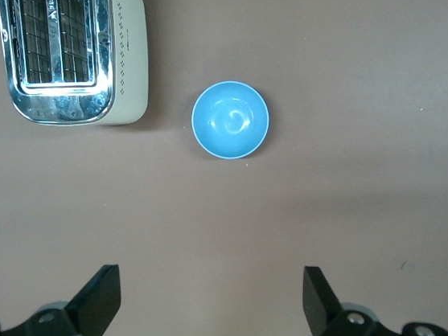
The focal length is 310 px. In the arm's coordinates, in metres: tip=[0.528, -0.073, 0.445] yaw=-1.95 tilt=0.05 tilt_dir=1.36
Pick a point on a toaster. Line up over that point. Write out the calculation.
Toaster: at (73, 25)
Where the gripper would land: (237, 177)
Error right in the image ≈ -0.226 m
Error up in the image ≈ 0.241 m
Image right, in the arm's axes = (cos(yaw), sin(yaw)) = (cos(-1.95), sin(-1.95)) = (-0.370, -0.929)
Image up, in the arm's axes = (-sin(yaw), cos(yaw)) = (0.929, -0.370)
Move = error right × image right + error up × image up = -0.226 × (-0.370, -0.929) + 0.241 × (0.929, -0.370) = (0.308, 0.121) m
New position = tip + move = (0.528, -0.073) + (0.308, 0.121) = (0.836, 0.048) m
Distance to move = √(0.308² + 0.121²) = 0.331 m
Lined up already (within 0.02 m)? 0.331 ≥ 0.02, so no
